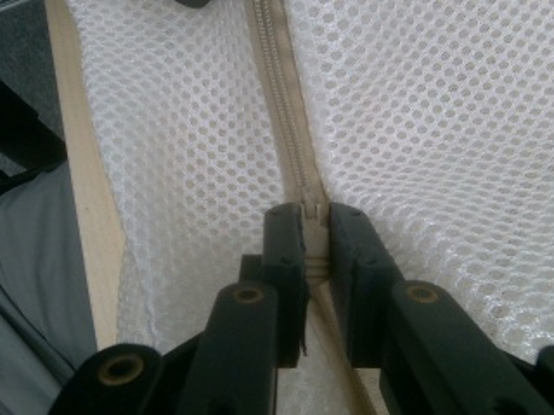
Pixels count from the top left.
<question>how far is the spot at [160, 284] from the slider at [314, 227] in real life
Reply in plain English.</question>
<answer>The 3D distance between the slider at [314, 227] and the spot at [160, 284] comes to 4.3 centimeters.</answer>
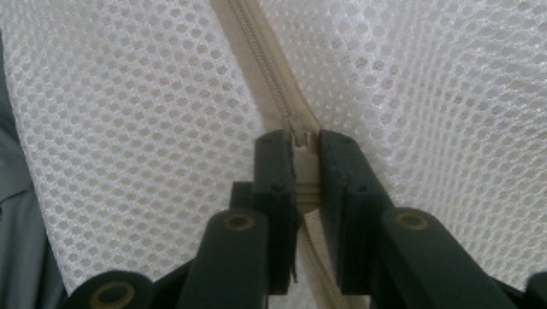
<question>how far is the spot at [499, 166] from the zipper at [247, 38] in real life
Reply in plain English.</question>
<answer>The 3D distance between the zipper at [247, 38] and the spot at [499, 166] comes to 9.0 centimeters.</answer>
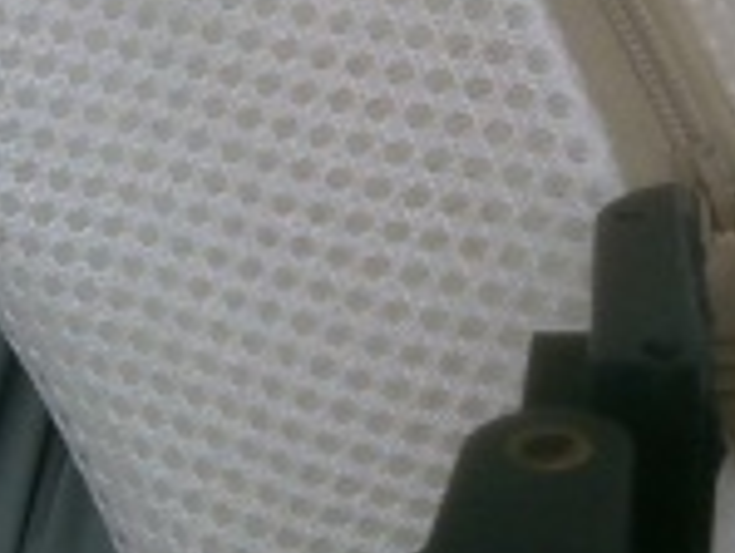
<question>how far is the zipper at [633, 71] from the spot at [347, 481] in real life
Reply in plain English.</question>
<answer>The 3D distance between the spot at [347, 481] and the zipper at [633, 71] comes to 4.5 centimeters.</answer>
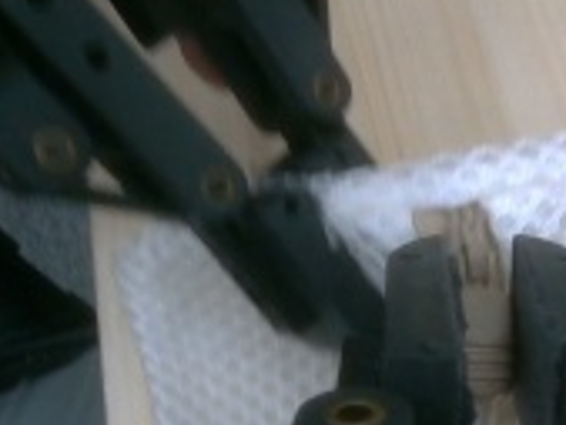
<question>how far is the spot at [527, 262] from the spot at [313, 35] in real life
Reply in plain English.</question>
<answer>The 3D distance between the spot at [313, 35] and the spot at [527, 262] comes to 6.1 centimeters.</answer>
